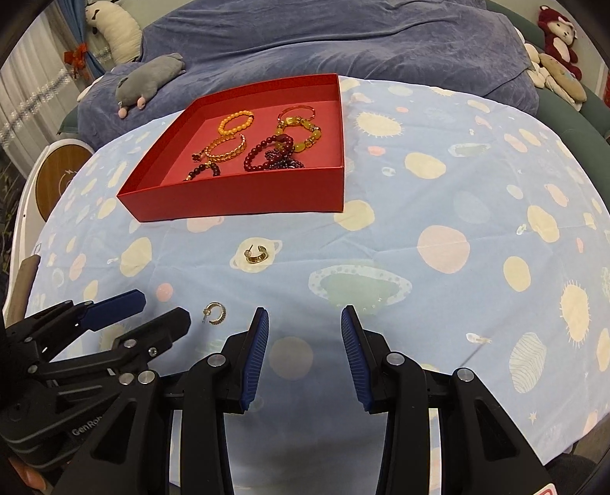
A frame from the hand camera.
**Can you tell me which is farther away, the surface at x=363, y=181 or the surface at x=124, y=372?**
I'd go with the surface at x=363, y=181.

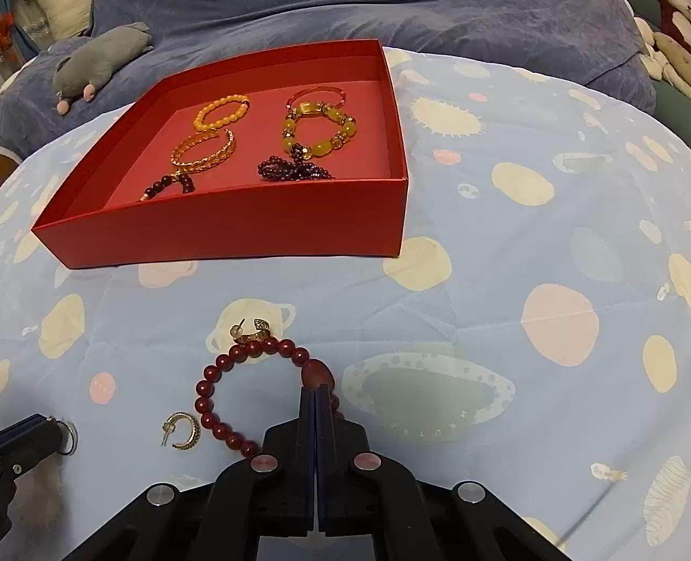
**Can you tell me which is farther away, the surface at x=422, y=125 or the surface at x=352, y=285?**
I'd go with the surface at x=422, y=125.

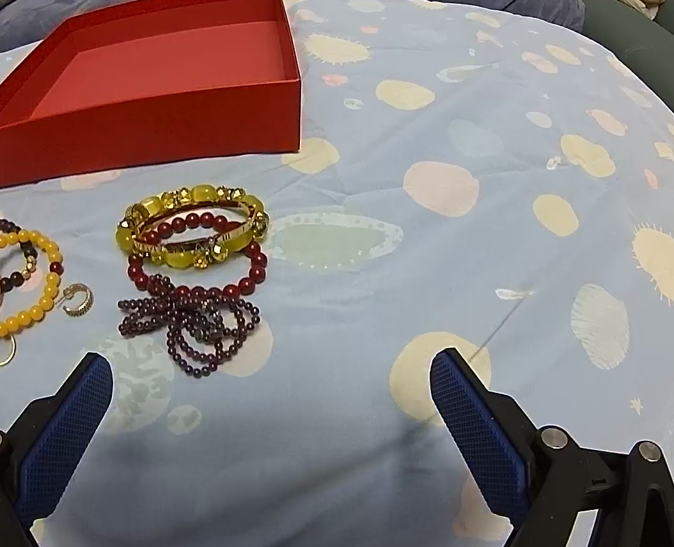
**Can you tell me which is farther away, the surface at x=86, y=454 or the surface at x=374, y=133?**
I'd go with the surface at x=374, y=133.

